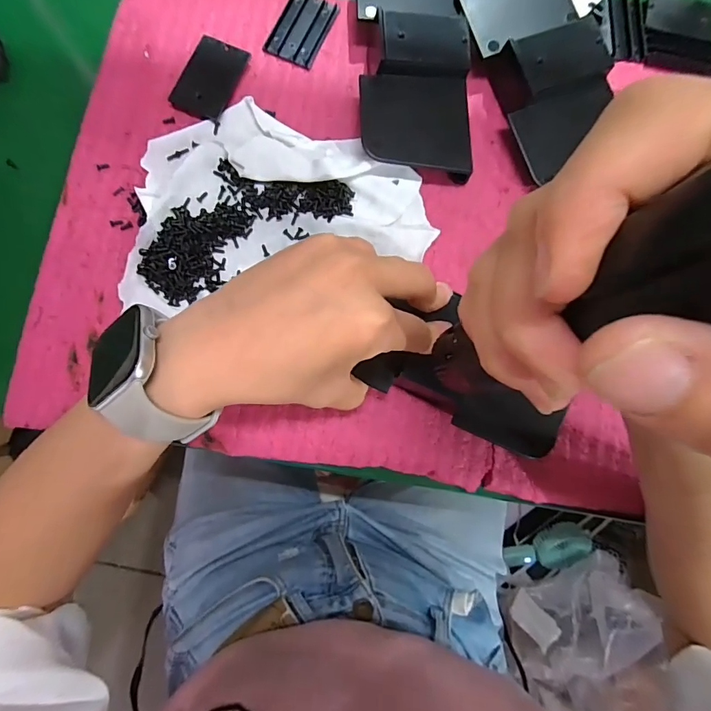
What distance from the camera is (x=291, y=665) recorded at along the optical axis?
0.917 feet

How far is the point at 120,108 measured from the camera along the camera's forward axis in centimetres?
26.2

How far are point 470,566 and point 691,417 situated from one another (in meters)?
0.463

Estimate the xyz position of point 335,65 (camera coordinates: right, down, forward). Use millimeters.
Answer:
(-16, -204, 289)

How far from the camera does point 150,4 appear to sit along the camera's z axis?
27.1 centimetres

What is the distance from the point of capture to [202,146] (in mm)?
263

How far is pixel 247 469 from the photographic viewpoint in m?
0.505

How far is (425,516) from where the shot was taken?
0.489 m

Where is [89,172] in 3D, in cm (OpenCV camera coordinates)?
(-17.4, -11.9, 25.5)

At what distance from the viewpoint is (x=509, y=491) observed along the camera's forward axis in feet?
0.906

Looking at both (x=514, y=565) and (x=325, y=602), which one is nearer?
(x=325, y=602)

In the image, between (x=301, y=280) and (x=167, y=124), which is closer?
(x=301, y=280)

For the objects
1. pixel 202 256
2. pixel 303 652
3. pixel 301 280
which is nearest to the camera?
pixel 301 280

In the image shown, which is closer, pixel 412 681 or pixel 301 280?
pixel 301 280

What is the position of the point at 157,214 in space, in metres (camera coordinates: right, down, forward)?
(-0.126, -0.089, 0.252)

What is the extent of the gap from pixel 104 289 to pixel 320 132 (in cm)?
17.6

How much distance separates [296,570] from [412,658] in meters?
0.137

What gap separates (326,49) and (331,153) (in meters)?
0.088

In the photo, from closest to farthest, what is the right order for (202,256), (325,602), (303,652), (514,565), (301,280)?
(301,280) → (202,256) → (303,652) → (325,602) → (514,565)

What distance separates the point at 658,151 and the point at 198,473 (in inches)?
20.64

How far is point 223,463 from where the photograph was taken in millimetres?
499

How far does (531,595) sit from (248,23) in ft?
2.873

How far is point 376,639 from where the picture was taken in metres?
0.304
